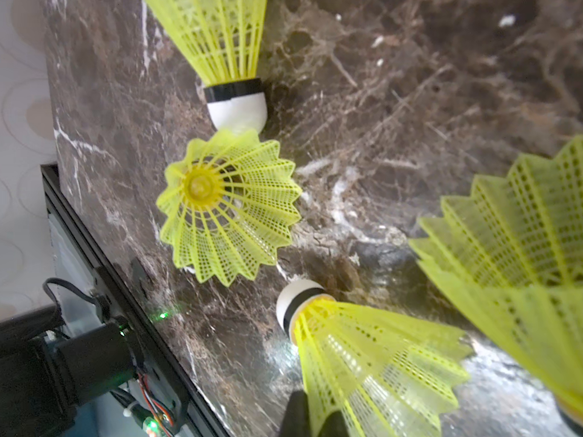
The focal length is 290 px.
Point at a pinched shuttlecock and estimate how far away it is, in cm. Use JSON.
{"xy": [230, 195], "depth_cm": 16.5}
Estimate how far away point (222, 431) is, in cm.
25.3
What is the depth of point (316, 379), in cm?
9.4
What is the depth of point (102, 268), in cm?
34.9
